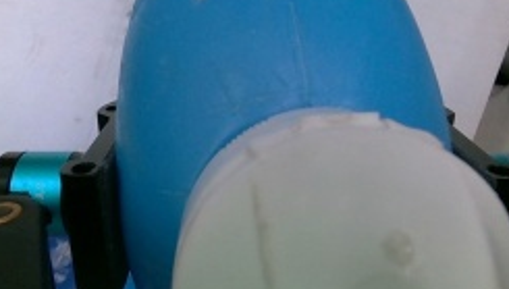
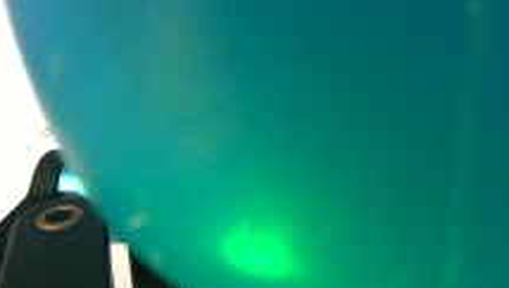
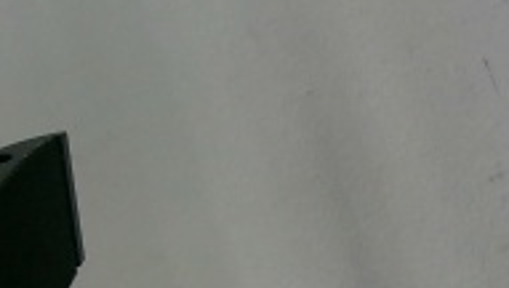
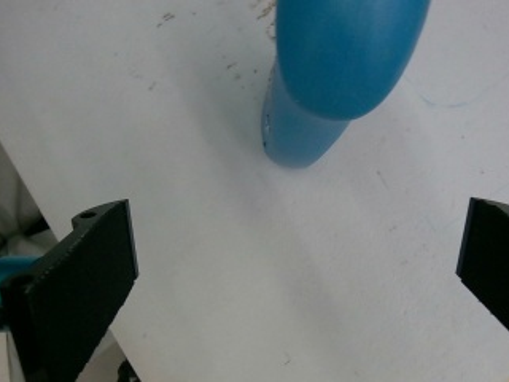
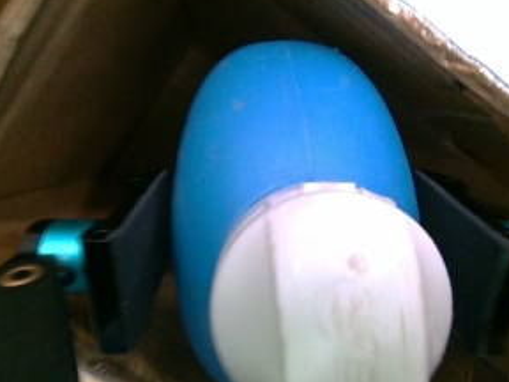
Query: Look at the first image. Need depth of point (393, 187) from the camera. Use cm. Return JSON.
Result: {"answer_cm": 6.4}
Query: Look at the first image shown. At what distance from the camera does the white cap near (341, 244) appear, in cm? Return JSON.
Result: {"answer_cm": 6.1}
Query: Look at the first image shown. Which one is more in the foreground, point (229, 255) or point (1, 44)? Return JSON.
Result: {"answer": "point (229, 255)"}
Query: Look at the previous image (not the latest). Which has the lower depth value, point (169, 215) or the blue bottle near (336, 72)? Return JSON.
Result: {"answer": "blue bottle near (336, 72)"}
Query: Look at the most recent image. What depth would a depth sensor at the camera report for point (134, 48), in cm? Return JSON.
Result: {"answer_cm": 13.7}
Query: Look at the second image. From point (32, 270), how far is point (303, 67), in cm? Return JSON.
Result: {"answer_cm": 4.3}
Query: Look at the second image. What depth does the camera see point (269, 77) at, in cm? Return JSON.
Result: {"answer_cm": 5.1}
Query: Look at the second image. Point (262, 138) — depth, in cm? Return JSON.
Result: {"answer_cm": 5.4}
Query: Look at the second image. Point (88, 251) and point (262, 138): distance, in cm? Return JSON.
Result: {"answer_cm": 3.2}
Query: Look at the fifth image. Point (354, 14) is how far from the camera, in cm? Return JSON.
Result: {"answer_cm": 8.4}
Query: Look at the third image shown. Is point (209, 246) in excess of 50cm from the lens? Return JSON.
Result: {"answer": false}
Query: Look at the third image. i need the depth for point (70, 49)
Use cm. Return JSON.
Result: {"answer_cm": 23.9}
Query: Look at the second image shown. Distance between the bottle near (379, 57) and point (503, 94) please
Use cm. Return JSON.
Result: {"answer_cm": 1.3}
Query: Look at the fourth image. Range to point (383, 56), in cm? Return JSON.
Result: {"answer_cm": 11.2}
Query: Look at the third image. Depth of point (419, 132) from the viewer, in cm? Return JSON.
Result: {"answer_cm": 22.5}
